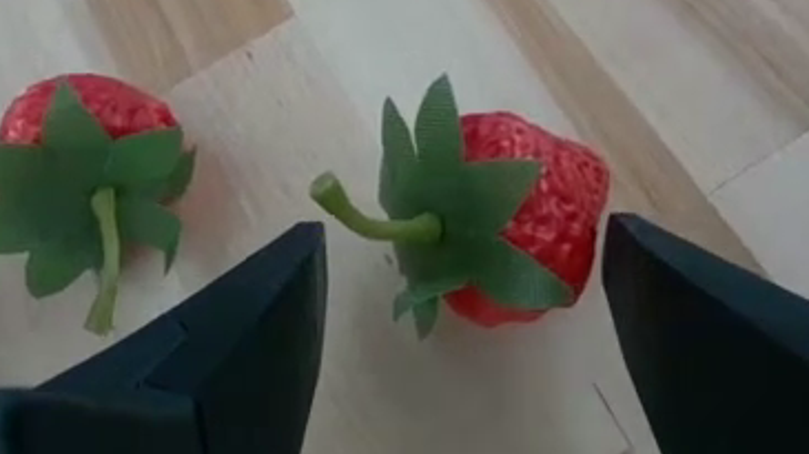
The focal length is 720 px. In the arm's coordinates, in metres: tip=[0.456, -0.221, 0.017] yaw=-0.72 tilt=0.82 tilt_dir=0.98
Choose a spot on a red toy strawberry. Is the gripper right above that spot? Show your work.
Red toy strawberry: at (493, 191)
Where the gripper would land: (461, 250)
Error right in the picture ≈ 0.006 m
Error up in the picture ≈ 0.004 m
Picture right, in the arm's axes = (cos(yaw), sin(yaw)) = (cos(-0.72), sin(-0.72)) = (0.752, -0.659)
Picture up, in the arm's axes = (-sin(yaw), cos(yaw)) = (0.659, 0.752)
Move = error right * picture right + error up * picture up = 0.006 * (0.752, -0.659) + 0.004 * (0.659, 0.752) = (0.007, -0.001) m
Target = tip + move = (0.456, -0.221) + (0.007, -0.001) = (0.463, -0.222) m
Distance to move = sqrt(0.007^2 + (-0.001)^2) = 0.007 m
Lined up (within 0.02 m)? 0.007 < 0.02, so yes
